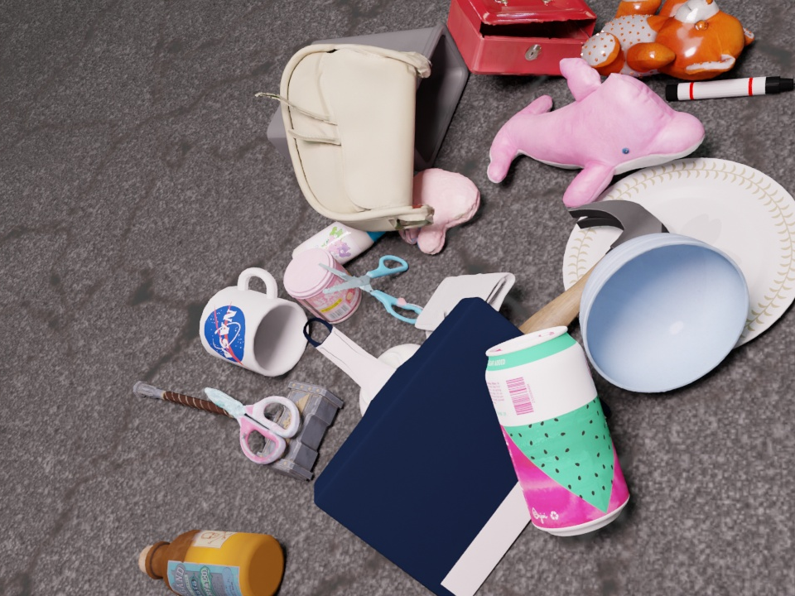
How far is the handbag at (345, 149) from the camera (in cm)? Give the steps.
Opposite edges: (353, 43), (353, 227)
True size across the line of sight ≈ 21.2 cm
Apparent size = 227 - 43 = 184 px
Focal length ≈ 760 px
Depth = focal length * true size / apparent size = 760 * 21.2 / 184 = 87.6 cm
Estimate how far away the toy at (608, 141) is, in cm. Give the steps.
Opposite edges: (487, 173), (703, 128)
True size across the line of sight ≈ 24.6 cm
Apparent size = sqrt((703 - 487)^2 + (173 - 128)^2) = 221 px
Depth = focal length * true size / apparent size = 760 * 24.6 / 221 = 84.6 cm
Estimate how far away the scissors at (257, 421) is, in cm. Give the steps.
Opposite edges: (204, 389), (284, 453)
True size across the line of sight ≈ 11.5 cm
Apparent size = sqrt((284 - 204)^2 + (453 - 389)^2) = 102 px
Depth = focal length * true size / apparent size = 760 * 11.5 / 102 = 85.7 cm
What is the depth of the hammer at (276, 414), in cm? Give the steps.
Opposite edges: (134, 383), (318, 455)
True size across the line of sight ≈ 23.6 cm
Apparent size = sqrt((318 - 134)^2 + (455 - 383)^2) = 198 px
Depth = focal length * true size / apparent size = 760 * 23.6 / 198 = 90.6 cm
